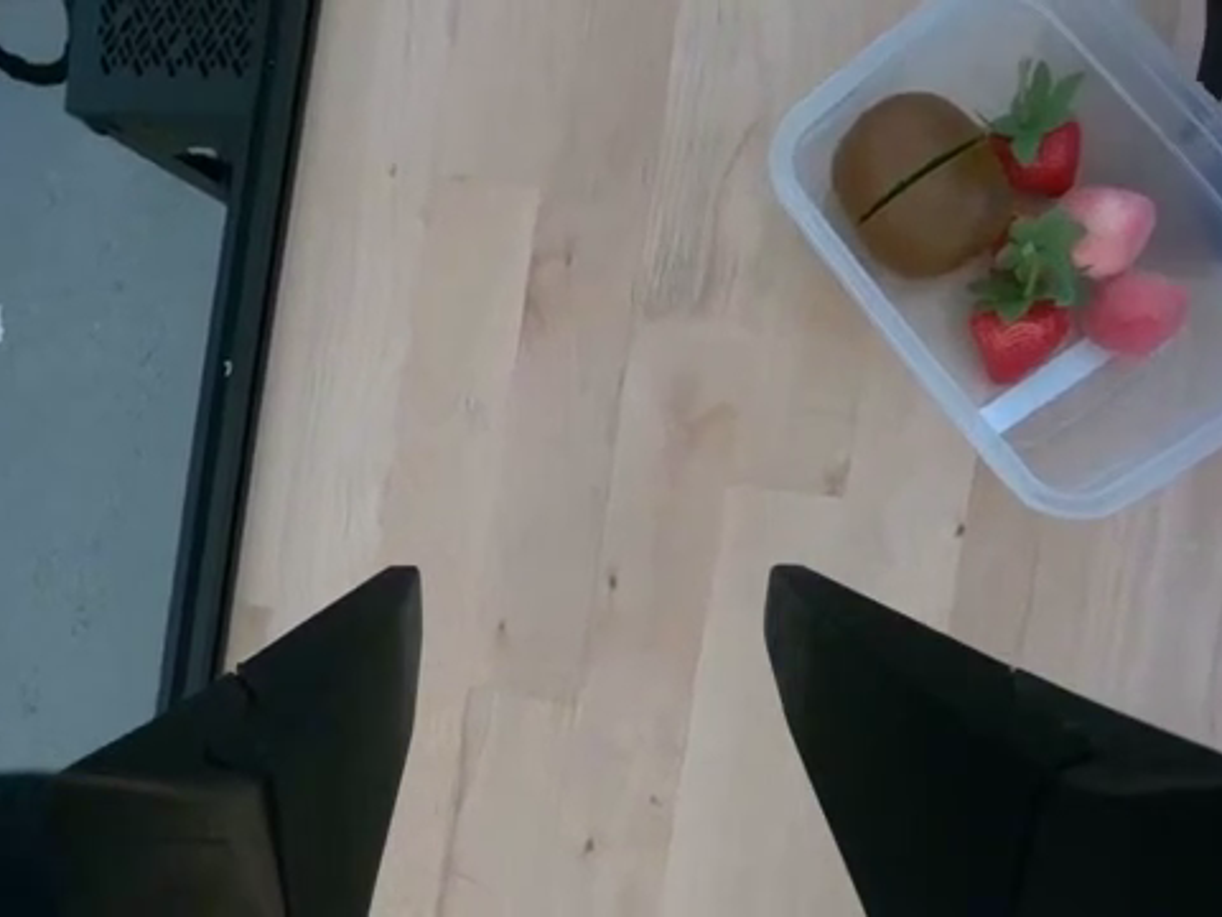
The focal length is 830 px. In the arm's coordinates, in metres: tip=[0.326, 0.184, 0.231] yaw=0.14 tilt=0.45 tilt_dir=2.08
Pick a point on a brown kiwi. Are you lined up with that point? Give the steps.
Brown kiwi: pixel (915, 184)
Where the gripper would land: (653, 549)
Error right in the picture ≈ 0.094 m
Error up in the picture ≈ 0.126 m
Picture right, in the arm's axes = (cos(yaw), sin(yaw)) = (cos(0.14), sin(0.14)) = (0.990, 0.140)
Picture up, in the arm's axes = (-sin(yaw), cos(yaw)) = (-0.140, 0.990)
Move = error right × picture right + error up × picture up = 0.094 × (0.990, 0.140) + 0.126 × (-0.140, 0.990) = (0.075, 0.138) m
New position = tip + move = (0.326, 0.184) + (0.075, 0.138) = (0.401, 0.322) m
Distance to move = √(0.075² + 0.138²) = 0.157 m
Lined up (within 0.02 m)? 0.157 ≥ 0.02, so no
